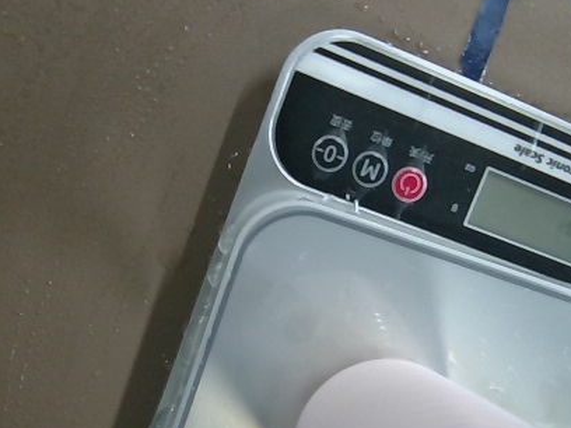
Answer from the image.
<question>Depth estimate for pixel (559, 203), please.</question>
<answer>22.7 cm.</answer>
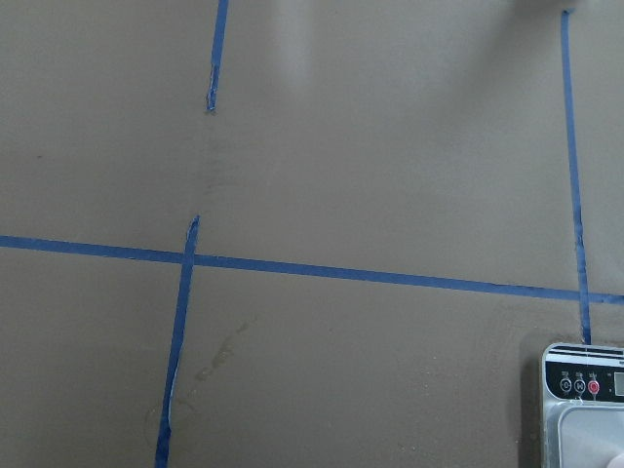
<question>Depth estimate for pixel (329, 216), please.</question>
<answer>44.5 cm.</answer>
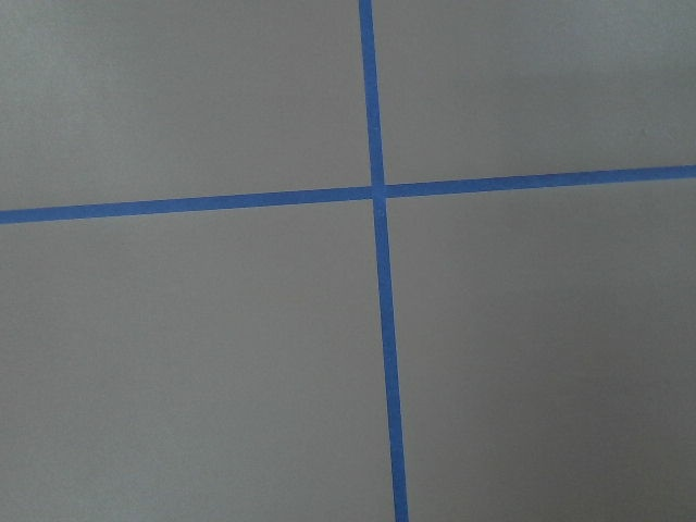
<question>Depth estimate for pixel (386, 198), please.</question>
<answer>37.9 cm.</answer>
